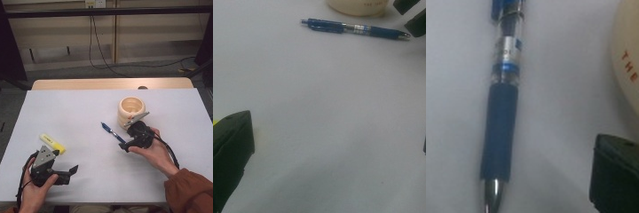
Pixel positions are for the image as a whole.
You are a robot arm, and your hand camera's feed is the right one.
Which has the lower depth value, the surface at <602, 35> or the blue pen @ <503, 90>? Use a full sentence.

Measured from the camera, the closer of the surface at <602, 35> and the blue pen @ <503, 90> is the blue pen @ <503, 90>.

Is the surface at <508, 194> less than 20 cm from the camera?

yes

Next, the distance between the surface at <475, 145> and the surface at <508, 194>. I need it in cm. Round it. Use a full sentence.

The 3D distance between the surface at <475, 145> and the surface at <508, 194> comes to 2 cm.

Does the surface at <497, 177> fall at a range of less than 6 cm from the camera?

no

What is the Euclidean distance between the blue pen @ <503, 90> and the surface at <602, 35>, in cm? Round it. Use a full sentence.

Taking depth into account, the blue pen @ <503, 90> and the surface at <602, 35> are 6 cm apart.

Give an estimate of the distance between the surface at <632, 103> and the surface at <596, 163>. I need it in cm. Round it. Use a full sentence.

The distance of the surface at <632, 103> from the surface at <596, 163> is about 5 cm.

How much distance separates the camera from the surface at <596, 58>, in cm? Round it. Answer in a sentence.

The distance from the camera to the surface at <596, 58> comes out to 15 cm.

